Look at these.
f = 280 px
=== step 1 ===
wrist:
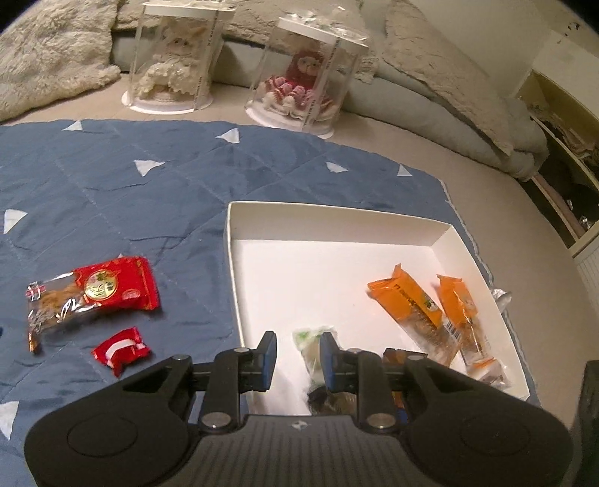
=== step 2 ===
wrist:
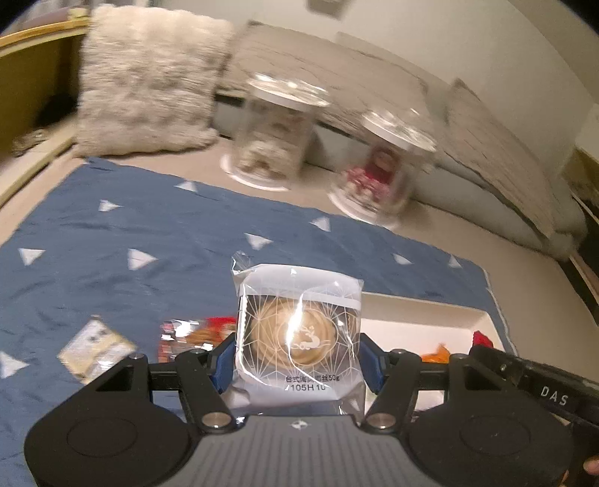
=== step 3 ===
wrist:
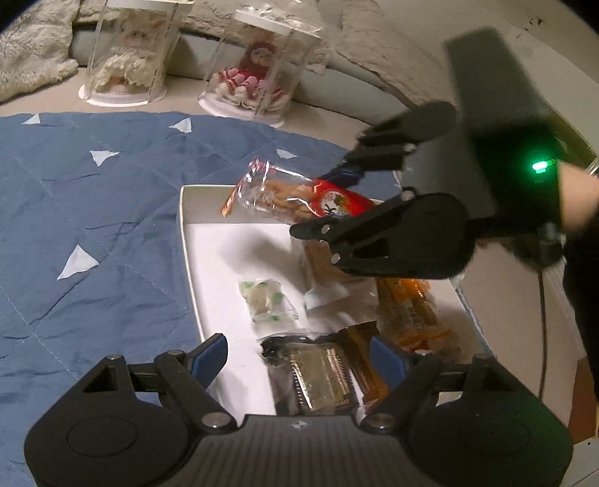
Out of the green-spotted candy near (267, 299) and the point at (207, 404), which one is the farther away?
The green-spotted candy near (267, 299)
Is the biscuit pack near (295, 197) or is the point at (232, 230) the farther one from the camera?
The point at (232, 230)
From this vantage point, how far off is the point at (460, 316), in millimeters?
335 mm
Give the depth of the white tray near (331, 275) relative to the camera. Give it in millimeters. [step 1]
304 mm
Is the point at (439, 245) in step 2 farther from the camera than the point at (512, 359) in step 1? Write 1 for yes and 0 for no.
1
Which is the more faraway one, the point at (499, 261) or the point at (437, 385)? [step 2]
The point at (499, 261)
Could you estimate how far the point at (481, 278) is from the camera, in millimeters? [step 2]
588 mm
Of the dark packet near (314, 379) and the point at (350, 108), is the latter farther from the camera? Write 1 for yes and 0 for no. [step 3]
1
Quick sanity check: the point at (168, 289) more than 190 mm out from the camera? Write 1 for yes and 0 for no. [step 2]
1
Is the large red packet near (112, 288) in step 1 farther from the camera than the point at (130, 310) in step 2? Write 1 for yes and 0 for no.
0
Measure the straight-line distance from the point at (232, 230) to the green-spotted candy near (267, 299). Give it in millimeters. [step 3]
103 mm
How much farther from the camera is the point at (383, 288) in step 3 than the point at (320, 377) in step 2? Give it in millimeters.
193 mm
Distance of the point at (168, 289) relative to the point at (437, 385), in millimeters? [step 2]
330 mm
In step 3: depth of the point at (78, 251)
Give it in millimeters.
203 mm
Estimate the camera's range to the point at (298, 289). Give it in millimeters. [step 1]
279 mm
